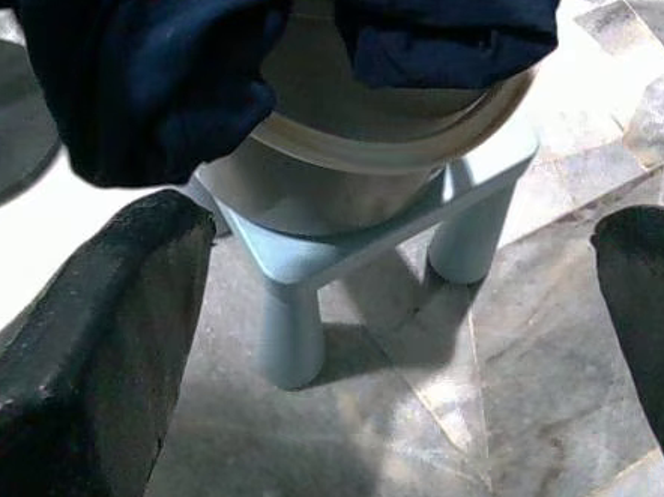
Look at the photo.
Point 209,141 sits 0.22m from the camera.
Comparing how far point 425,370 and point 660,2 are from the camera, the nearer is point 425,370.
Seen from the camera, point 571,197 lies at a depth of 0.84m.
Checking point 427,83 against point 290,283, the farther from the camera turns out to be point 290,283.
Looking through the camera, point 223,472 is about 0.68m away.
